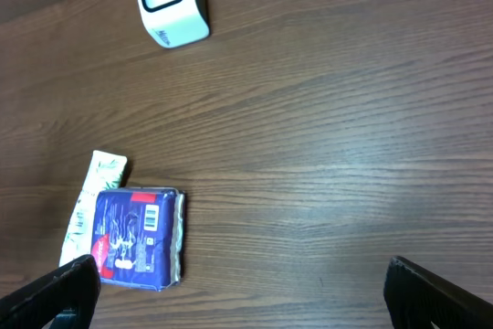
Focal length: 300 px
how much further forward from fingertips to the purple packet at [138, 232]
25.0 cm

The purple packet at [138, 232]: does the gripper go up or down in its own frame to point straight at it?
down

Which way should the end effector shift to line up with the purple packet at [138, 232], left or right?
left

